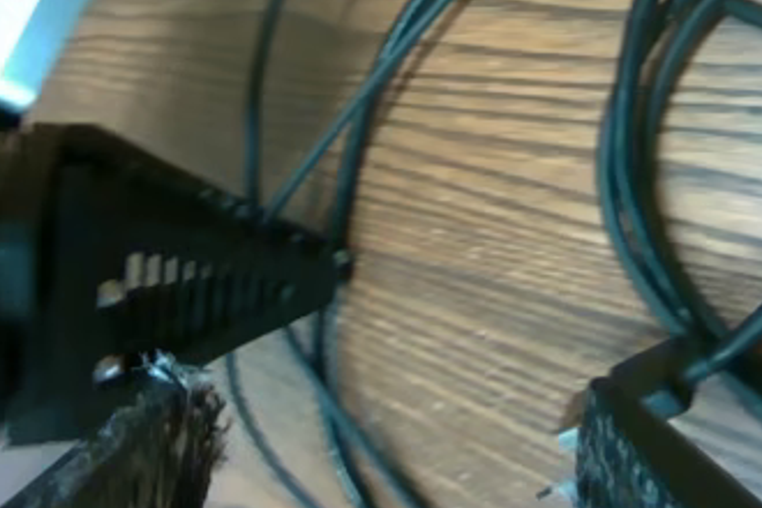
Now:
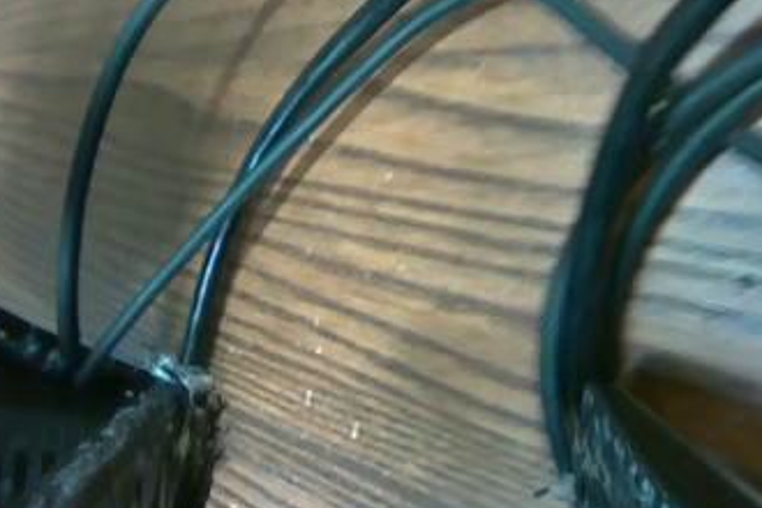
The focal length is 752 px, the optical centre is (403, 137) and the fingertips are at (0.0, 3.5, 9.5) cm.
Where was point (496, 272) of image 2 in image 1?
[579, 125]
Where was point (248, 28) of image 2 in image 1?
out of view
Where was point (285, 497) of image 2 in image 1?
[421, 310]
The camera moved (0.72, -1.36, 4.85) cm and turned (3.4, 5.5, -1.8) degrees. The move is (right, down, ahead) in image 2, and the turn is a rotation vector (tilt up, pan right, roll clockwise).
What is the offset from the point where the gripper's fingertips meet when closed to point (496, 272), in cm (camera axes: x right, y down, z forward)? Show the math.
Same point in image 1: (579, 125)
Lens distortion: small
Without the rotation = (579, 125) rotated by (-3.4, -5.5, 1.8) degrees = (504, 174)
Disparity in y = 174 - 272 = -98 px
Pixels from centre = 174 - 137 = 37 px
Depth = (focal length × move down - pixels from centre × move ahead) / disparity = (752 × (-1.36) - 37 × 4.85) / (-98) = (-1022.72 - 179.45) / (-98) = -1202.17 / (-98) = 12.3 cm
Right of the camera = (x - centre x) × depth / focal length = (496 - 403) × 12.3 / 752 = 1.5 cm
Down from the camera = (y - centre y) × depth / focal length = (272 - 137) × 12.3 / 752 = 2.2 cm
From the fingertips = (right, down, depth) - fingertips = (1.5, 2.2, 12.3) - (0.0, 3.5, 9.5) = (1.5, -1.3, 2.8) cm
Between the fingers? no
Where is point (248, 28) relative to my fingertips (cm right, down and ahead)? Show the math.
Same point in image 1: out of view, so can't triangulate
Estimated depth ≈ 16.6 cm
Right of the camera = (x - centre x) × depth / focal length = (248 - 403) × 16.6 / 752 = -3.4 cm
Down from the camera = (y - centre y) × depth / focal length = (28 - 137) × 16.6 / 752 = -2.4 cm
From the fingertips = (right, down, depth) - fingertips = (-3.4, -2.4, 16.6) - (0.0, 3.5, 9.5) = (-3.4, -5.9, 7.1) cm
Between the fingers? no
